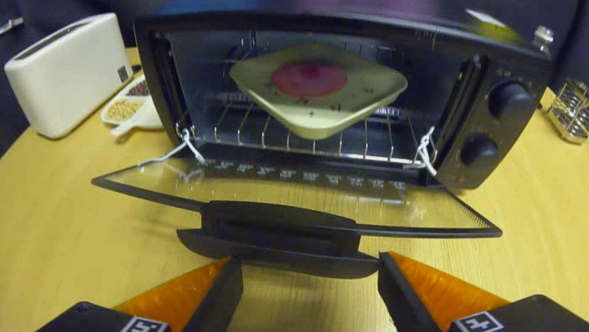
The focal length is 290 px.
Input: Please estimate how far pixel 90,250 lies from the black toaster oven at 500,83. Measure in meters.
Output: 0.413
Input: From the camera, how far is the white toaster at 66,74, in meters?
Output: 0.314
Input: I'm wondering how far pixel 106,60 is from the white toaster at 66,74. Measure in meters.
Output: 0.083
